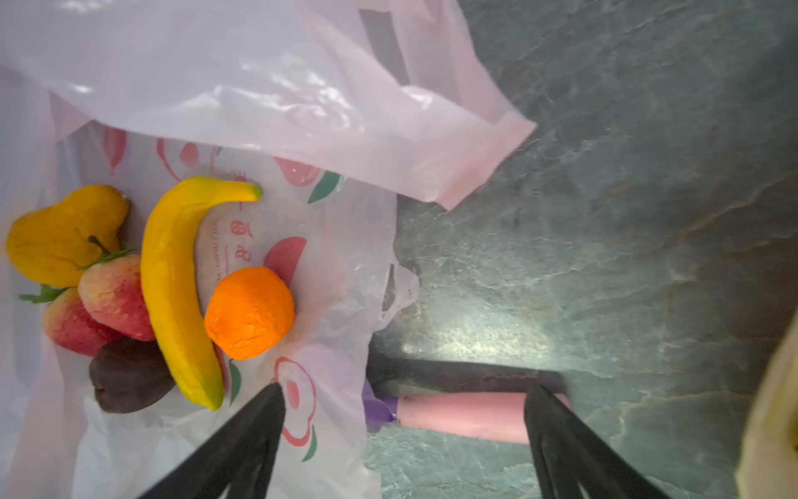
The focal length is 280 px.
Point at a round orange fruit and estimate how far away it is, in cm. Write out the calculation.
Pixel: (249, 313)
Opposite edges: (219, 282), (279, 342)
Apparent size = sqrt((279 - 219)^2 + (342 - 282)^2) = 85 px
True size: about 5.8 cm
Distance = focal length * true size / apparent size = 280 * 5.8 / 85 = 19.1 cm
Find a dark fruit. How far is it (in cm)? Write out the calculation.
Pixel: (125, 375)
Opposite edges: (113, 341), (143, 408)
Apparent size = sqrt((143 - 113)^2 + (408 - 341)^2) = 73 px
True size: about 5.8 cm
Distance = focal length * true size / apparent size = 280 * 5.8 / 73 = 22.2 cm
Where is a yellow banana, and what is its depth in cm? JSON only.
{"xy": [173, 293], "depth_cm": 22.7}
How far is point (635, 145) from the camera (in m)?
0.147
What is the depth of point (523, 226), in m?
0.167
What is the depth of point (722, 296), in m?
0.146
